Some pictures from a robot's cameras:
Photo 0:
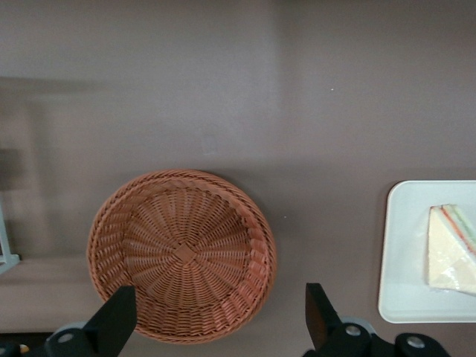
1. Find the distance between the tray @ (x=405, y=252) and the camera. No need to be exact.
509 mm
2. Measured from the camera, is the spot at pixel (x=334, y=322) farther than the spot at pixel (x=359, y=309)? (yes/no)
No
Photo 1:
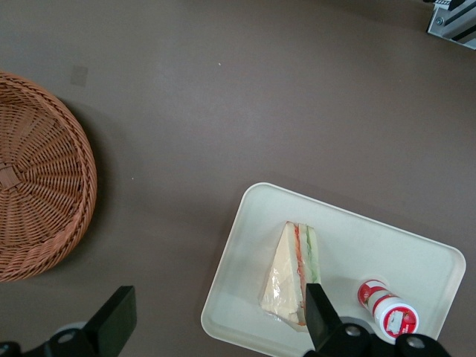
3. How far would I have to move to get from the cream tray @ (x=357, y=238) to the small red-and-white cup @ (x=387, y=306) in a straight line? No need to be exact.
108 mm
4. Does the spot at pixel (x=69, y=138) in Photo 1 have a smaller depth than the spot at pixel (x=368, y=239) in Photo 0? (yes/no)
Yes
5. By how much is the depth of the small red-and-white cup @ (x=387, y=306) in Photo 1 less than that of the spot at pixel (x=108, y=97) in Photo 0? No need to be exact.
75 mm
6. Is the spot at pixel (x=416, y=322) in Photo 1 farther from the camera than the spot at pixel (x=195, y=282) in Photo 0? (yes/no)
No
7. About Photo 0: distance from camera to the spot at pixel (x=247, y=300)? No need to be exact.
477 mm
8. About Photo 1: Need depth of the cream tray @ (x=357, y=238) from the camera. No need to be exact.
461 mm
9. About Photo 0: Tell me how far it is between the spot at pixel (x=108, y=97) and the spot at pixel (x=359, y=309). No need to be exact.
572 mm
